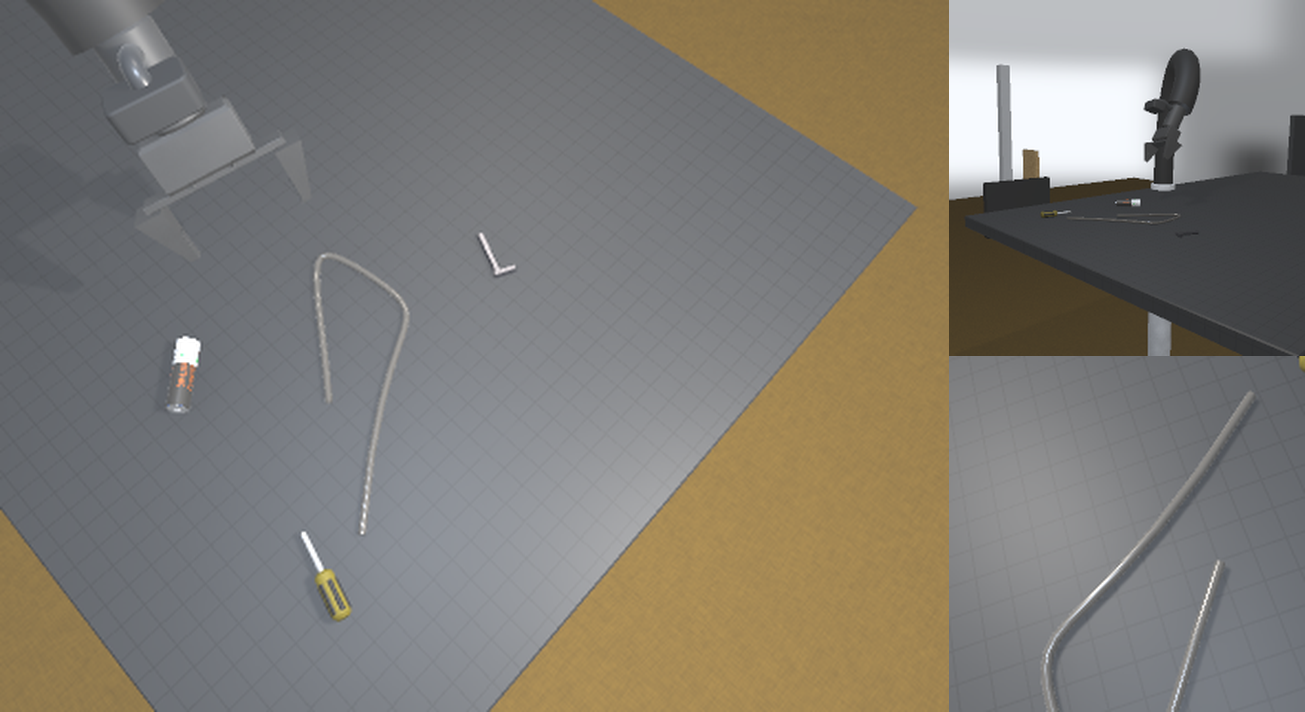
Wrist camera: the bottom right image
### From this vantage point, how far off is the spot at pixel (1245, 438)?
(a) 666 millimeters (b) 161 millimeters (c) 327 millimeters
(c) 327 millimeters

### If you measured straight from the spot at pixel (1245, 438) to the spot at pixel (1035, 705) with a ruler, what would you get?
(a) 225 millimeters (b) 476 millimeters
(a) 225 millimeters

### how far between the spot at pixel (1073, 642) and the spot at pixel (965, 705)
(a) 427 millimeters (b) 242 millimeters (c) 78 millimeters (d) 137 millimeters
(c) 78 millimeters

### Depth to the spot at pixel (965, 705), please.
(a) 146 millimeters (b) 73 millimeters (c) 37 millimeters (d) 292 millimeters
(d) 292 millimeters

